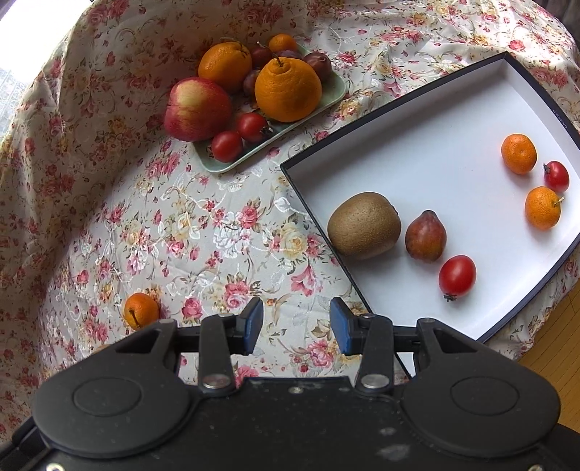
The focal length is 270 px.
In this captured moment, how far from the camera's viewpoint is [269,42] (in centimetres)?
28.6

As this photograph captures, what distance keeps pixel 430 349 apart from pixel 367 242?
0.438 feet

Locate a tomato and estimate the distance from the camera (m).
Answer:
(456,277), 0.187 m

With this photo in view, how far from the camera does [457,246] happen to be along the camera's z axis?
0.22 metres

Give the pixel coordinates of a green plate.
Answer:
(326, 97)

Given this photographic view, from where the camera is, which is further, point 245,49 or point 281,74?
point 245,49

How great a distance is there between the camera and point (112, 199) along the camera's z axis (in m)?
0.32

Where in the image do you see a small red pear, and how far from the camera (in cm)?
(425, 236), 19.8 cm

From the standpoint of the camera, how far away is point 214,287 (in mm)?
257

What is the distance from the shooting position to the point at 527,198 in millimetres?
193

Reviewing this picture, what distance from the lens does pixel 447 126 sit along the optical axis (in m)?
0.24

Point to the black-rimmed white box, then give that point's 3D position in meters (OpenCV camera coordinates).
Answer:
(452, 120), at (0.167, -0.127, 0.237)

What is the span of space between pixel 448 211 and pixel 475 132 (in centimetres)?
10.3

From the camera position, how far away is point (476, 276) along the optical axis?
18.6 centimetres

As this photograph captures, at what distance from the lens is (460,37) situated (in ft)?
0.85

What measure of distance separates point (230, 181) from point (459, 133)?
25.4 centimetres

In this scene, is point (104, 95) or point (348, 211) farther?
point (104, 95)

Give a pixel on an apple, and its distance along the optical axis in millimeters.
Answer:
(197,108), 235 millimeters

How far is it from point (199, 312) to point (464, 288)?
0.807 ft

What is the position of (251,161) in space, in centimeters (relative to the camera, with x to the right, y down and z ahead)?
(-5.0, -8.2, 28.1)

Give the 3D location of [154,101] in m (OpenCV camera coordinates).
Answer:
(-0.187, -0.178, 0.285)

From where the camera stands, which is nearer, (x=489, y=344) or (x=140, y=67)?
(x=489, y=344)
